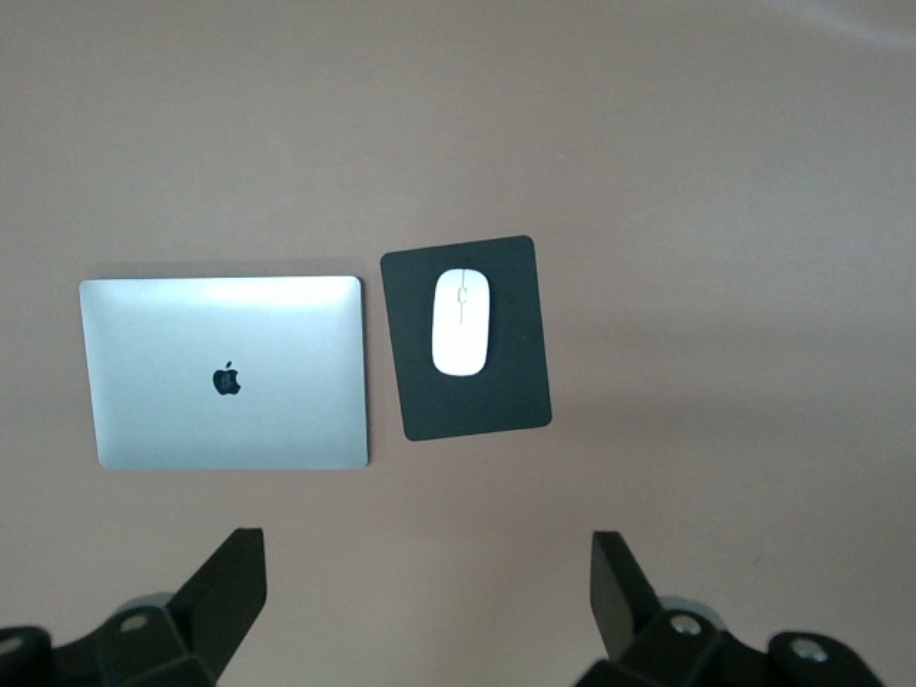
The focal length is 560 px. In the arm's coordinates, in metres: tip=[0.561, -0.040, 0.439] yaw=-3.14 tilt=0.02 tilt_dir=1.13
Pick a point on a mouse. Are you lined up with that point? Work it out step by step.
Mouse: at (463, 289)
Where the gripper would land: (456, 365)
Gap right in the image ≈ 0.007 m
Gap up in the image ≈ 0.080 m
Image right, in the arm's axes = (cos(yaw), sin(yaw)) = (cos(-3.14), sin(-3.14)) = (-1.000, -0.002)
Image up, in the arm's axes = (-sin(yaw), cos(yaw)) = (0.002, -1.000)
Move = gap right · image right + gap up · image up = 0.007 · (-1.000, -0.002) + 0.080 · (0.002, -1.000) = (-0.007, -0.080) m
Goal = tip + move = (0.561, -0.040) + (-0.007, -0.080) = (0.554, -0.120) m
Distance to move = √((-0.007)² + (-0.080)²) = 0.080 m
Lined up (within 0.02 m)? 0.080 ≥ 0.02, so no
